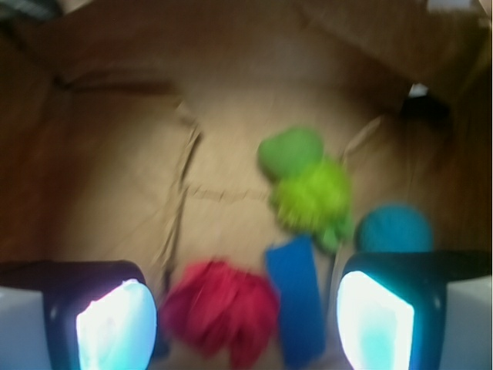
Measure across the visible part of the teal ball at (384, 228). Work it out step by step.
Actual size ≈ 4.0 cm
Edges: (357, 228), (430, 228)
Size in the image = 430 − 357 = 73 px
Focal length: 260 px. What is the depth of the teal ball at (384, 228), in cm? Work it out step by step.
Distance from the camera = focal length × actual size ÷ size in the image = 260 × 4.0 ÷ 73 = 14.2 cm
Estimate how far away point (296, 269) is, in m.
0.147
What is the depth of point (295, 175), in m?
0.143
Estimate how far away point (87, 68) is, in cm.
15.5
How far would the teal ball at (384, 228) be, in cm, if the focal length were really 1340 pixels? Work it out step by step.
Distance from the camera = focal length × actual size ÷ size in the image = 1340 × 4.0 ÷ 73 = 73.4 cm
